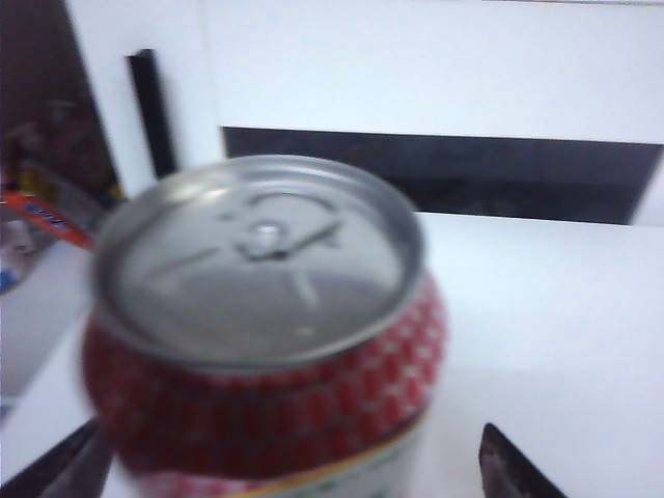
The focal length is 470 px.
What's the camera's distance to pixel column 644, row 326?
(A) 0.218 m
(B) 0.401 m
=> A
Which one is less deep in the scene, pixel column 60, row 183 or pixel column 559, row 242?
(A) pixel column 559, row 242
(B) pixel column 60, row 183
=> A
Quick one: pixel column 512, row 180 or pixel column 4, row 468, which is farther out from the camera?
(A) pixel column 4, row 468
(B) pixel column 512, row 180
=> B
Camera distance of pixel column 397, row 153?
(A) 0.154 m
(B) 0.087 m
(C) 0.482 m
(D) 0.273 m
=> D
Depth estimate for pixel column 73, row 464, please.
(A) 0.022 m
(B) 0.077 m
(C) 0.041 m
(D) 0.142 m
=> B
